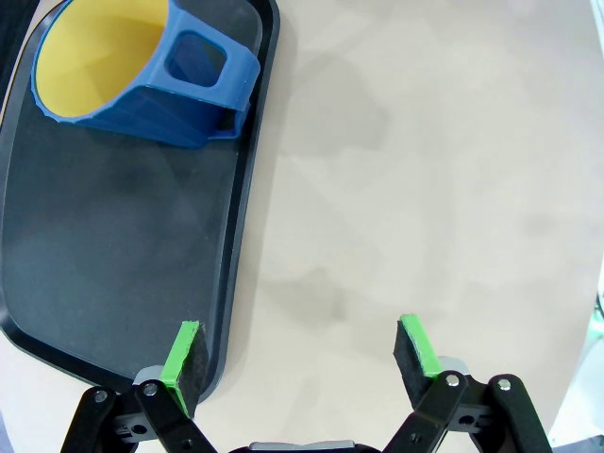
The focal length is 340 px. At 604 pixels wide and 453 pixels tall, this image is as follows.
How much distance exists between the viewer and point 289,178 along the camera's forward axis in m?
0.227

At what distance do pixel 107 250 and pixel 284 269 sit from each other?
0.138 m

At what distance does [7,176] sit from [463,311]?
0.416 m

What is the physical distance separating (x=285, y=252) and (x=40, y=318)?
237 millimetres

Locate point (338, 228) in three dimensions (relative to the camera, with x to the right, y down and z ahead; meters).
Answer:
(0.024, -0.002, 0.226)

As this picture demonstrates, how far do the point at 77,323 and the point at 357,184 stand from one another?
0.250 metres

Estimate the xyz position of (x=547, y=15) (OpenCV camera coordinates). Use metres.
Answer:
(0.227, -0.200, 0.208)

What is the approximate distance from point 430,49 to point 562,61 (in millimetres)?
133

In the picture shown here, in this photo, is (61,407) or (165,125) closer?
(165,125)

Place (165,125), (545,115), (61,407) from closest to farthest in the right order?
(165,125), (545,115), (61,407)

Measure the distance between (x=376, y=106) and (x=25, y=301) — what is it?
1.131 feet

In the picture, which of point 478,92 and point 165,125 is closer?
point 165,125

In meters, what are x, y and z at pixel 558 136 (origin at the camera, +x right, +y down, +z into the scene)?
(0.207, -0.078, 0.214)

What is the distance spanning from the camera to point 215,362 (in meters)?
0.225

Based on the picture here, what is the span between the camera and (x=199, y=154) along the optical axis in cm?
22.7

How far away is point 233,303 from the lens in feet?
0.731

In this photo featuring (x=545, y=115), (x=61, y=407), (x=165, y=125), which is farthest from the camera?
(x=61, y=407)

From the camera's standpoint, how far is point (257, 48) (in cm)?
22.3

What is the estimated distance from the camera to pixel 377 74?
221 mm

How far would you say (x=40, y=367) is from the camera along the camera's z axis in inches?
9.70

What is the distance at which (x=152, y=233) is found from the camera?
0.231 meters

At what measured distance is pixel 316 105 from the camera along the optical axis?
0.736 ft
